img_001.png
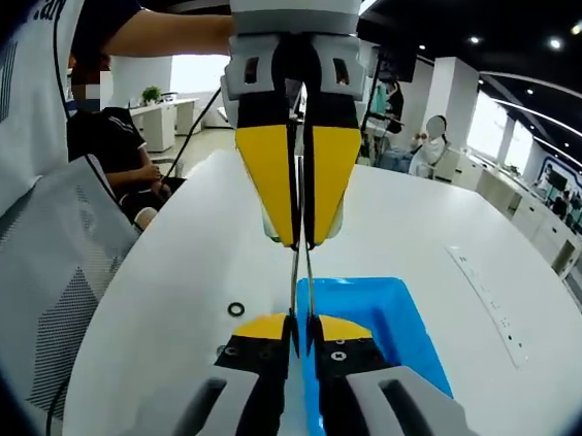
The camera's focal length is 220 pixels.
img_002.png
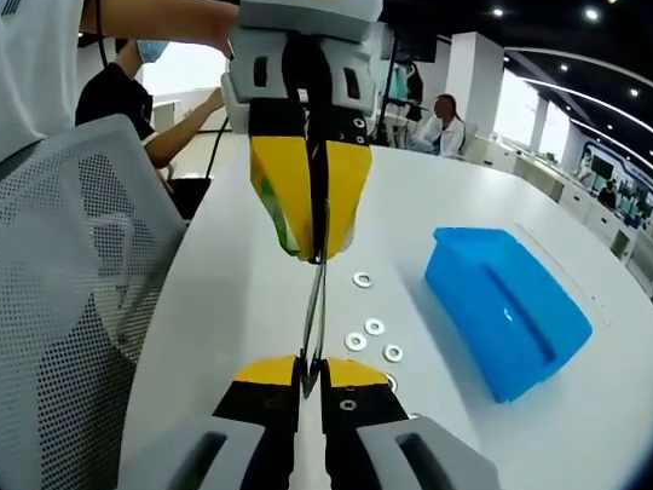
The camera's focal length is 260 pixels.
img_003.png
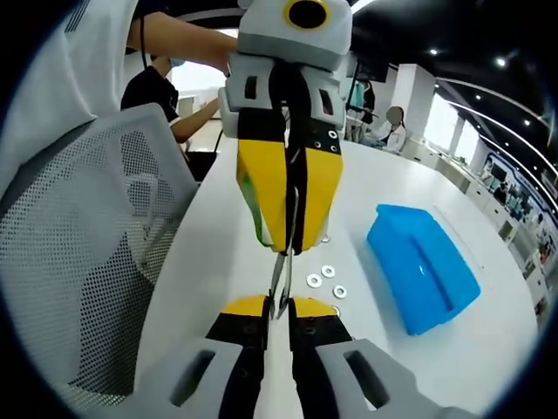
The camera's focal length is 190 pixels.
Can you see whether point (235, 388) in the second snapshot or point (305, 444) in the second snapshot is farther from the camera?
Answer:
point (305, 444) in the second snapshot
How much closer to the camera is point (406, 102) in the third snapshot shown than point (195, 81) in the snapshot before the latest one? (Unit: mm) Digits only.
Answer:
445
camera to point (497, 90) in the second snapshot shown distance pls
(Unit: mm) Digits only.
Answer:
2942
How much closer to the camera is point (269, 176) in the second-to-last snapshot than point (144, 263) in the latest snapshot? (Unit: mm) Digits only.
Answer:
81
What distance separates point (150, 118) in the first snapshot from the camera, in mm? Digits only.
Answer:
2442
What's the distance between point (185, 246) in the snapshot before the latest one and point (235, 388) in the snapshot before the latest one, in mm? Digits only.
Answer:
210
